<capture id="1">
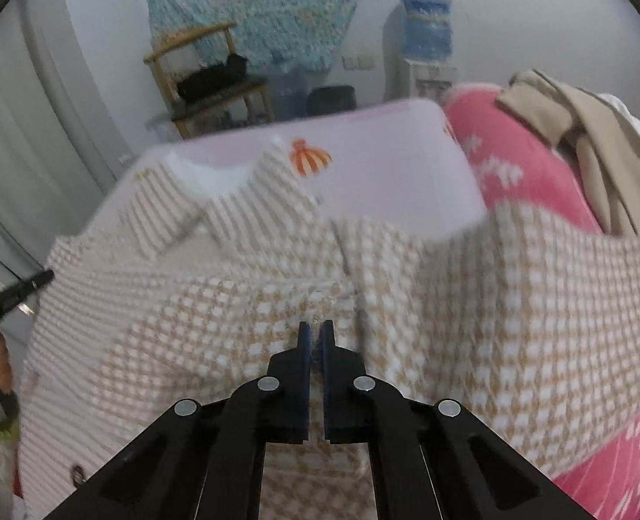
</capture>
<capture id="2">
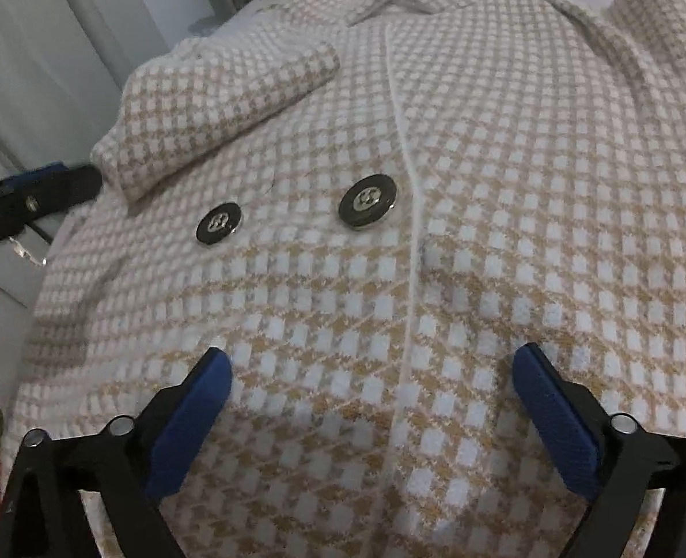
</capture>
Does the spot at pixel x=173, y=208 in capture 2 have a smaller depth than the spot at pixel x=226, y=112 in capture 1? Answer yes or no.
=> yes
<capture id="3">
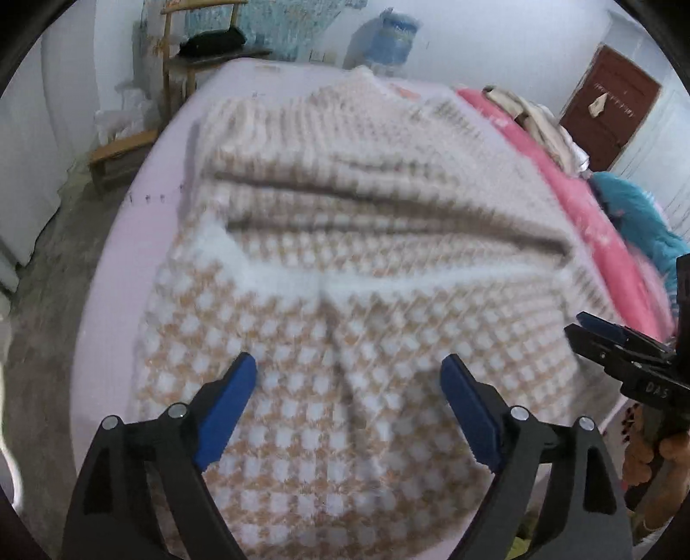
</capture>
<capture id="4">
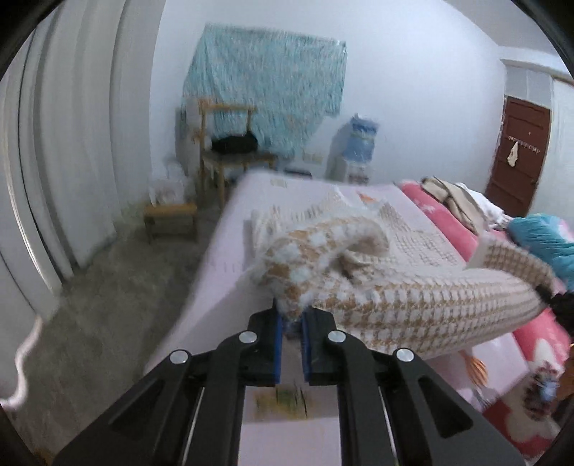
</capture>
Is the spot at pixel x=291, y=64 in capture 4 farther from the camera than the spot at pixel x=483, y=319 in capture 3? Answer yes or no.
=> yes
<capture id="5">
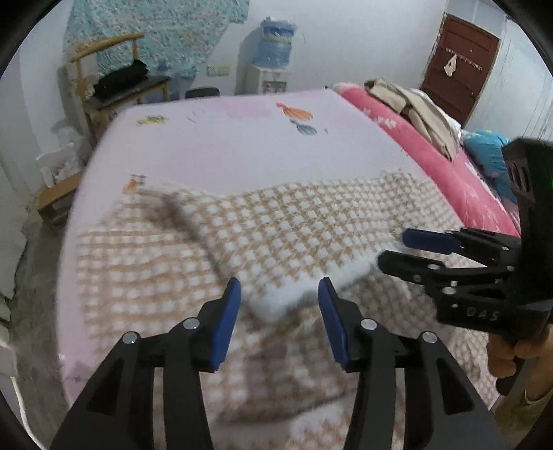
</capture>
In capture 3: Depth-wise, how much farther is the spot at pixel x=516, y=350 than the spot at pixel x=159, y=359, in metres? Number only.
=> 0.029
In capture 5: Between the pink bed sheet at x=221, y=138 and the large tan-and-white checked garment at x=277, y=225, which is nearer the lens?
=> large tan-and-white checked garment
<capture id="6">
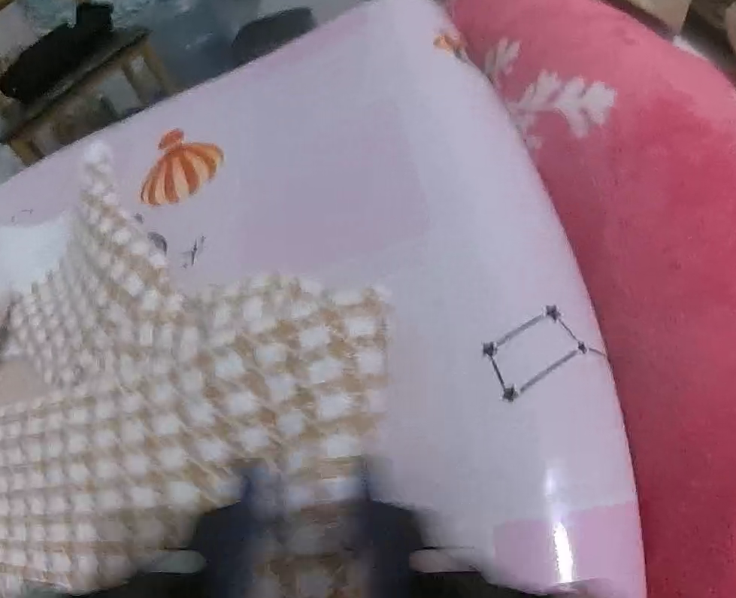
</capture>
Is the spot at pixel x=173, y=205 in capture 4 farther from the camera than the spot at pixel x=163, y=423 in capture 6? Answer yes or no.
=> yes
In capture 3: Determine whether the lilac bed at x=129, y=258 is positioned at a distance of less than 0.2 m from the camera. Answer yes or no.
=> yes
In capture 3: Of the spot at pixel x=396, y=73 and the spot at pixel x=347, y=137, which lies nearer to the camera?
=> spot at pixel x=347, y=137
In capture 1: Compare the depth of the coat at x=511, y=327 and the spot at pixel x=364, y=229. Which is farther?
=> spot at pixel x=364, y=229
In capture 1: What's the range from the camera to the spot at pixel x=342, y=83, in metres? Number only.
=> 1.299
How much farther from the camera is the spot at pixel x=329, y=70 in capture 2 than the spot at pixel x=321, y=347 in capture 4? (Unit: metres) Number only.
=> 0.129
